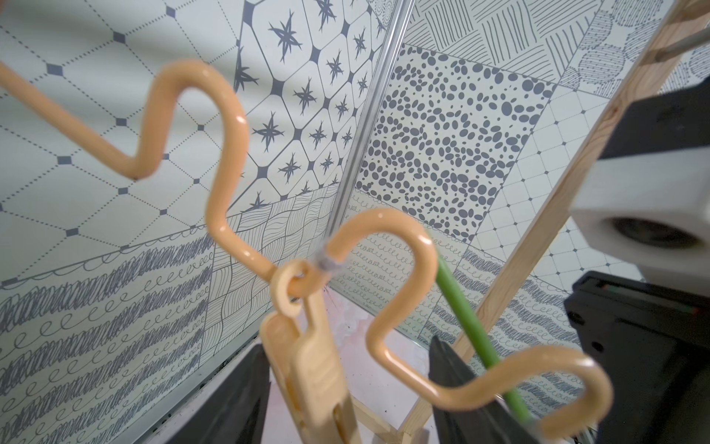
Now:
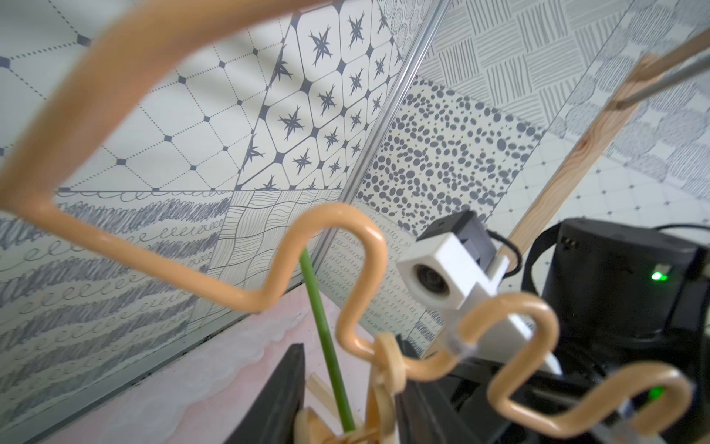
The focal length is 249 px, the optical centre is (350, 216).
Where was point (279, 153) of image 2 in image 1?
[261, 168]
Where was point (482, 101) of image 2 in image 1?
[480, 62]
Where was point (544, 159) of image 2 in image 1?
[557, 118]
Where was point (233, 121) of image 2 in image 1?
[199, 150]
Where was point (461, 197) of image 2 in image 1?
[467, 173]
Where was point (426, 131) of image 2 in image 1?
[421, 106]
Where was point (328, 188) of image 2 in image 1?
[324, 185]
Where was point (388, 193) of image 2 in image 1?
[388, 179]
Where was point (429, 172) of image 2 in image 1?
[430, 150]
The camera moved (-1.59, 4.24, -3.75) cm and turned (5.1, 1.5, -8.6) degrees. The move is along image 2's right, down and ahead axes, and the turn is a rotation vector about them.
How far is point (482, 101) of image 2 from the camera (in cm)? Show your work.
Match in image 1: (480, 62)
Lens distortion: small, but non-square pixels can throw off triangulation
Depth by eye: about 57.5 cm
